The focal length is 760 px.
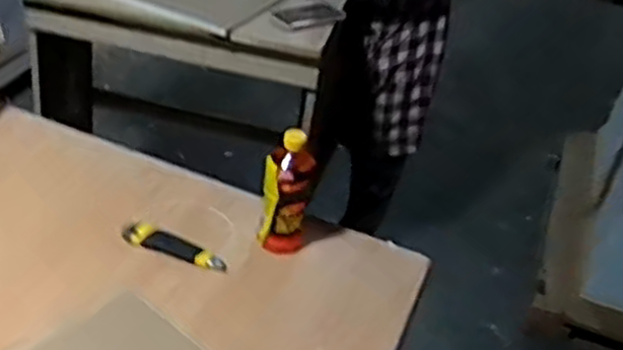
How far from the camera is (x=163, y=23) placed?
1673 millimetres

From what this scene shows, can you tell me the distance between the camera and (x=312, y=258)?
46.18 inches

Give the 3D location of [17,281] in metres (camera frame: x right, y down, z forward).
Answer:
(-0.415, 0.150, 1.031)

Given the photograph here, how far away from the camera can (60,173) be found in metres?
1.226

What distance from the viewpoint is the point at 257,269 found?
1.137 m

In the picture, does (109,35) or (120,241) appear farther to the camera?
(109,35)

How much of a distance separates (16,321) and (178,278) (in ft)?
0.771

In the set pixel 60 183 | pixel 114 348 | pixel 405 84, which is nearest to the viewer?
pixel 114 348

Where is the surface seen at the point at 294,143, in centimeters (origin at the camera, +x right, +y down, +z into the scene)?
(-2.5, -4.4, 108.8)

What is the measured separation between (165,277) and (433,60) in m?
1.285

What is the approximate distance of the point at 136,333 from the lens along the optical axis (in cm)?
96.9

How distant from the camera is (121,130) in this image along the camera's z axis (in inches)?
89.96

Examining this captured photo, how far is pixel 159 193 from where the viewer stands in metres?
1.234

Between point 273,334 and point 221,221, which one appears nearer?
point 273,334

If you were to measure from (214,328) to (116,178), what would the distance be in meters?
0.350

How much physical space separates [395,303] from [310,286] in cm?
13.2

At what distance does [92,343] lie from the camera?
960mm

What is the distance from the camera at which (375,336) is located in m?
1.091

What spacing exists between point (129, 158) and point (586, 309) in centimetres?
176.3

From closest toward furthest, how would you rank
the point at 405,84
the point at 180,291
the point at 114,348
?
1. the point at 114,348
2. the point at 180,291
3. the point at 405,84

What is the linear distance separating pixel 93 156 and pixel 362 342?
559 mm

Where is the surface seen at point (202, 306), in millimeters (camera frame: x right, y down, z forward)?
(-154, 187, 1063)

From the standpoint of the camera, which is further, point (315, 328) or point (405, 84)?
point (405, 84)
